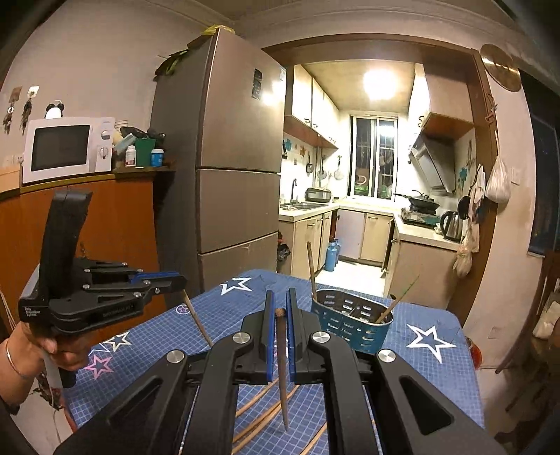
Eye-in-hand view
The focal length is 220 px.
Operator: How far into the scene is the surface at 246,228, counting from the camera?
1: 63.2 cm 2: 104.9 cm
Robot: 2: 104.9 cm
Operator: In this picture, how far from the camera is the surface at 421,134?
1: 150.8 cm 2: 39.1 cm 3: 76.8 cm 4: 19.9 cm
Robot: 1: 150.8 cm
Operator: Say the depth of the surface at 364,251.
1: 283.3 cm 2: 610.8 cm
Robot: 1: 283.3 cm
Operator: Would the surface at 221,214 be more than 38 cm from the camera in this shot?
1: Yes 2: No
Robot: 1: Yes
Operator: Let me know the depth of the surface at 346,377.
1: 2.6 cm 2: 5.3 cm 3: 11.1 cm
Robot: 2: 5.3 cm
